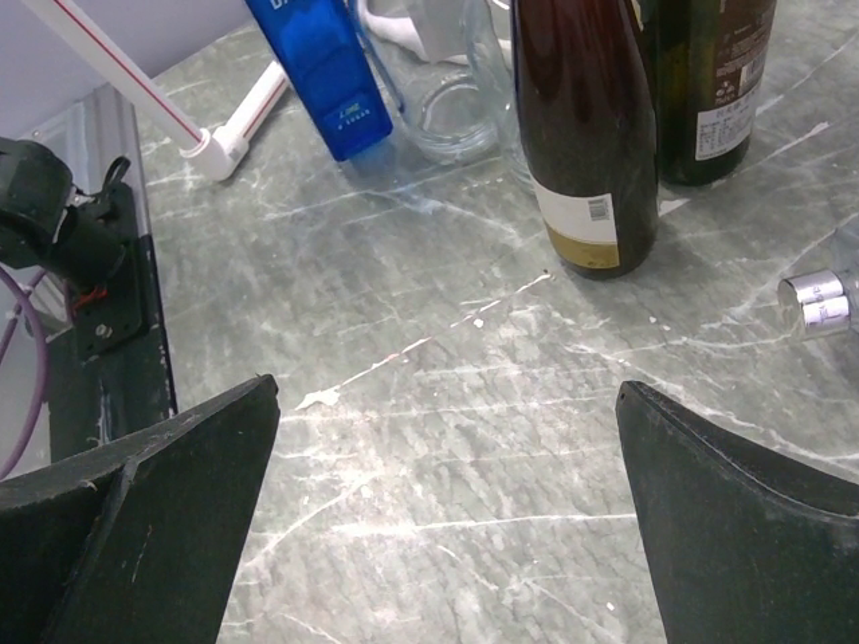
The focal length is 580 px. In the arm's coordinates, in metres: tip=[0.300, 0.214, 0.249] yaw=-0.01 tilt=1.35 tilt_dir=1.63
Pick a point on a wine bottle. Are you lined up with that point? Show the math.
Wine bottle: at (706, 36)
Spot straight below the gripper: (571, 519)
Error right in the image ~ 0.109 m
Error up in the image ~ 0.222 m
Image right, in the arm's axes = (cos(yaw), sin(yaw)) = (cos(-0.01), sin(-0.01)) = (1.000, -0.010)
Image up, in the arm's axes = (-sin(yaw), cos(yaw)) = (0.010, 1.000)
Move = error right * image right + error up * image up = 0.109 * (1.000, -0.010) + 0.222 * (0.010, 1.000) = (0.111, 0.221) m
New position = tip + move = (0.300, 0.214) + (0.111, 0.221) = (0.411, 0.435) m
Distance to move = sqrt(0.111**2 + 0.221**2) = 0.247 m
Lined up (within 0.02 m)? 0.247 >= 0.02, so no
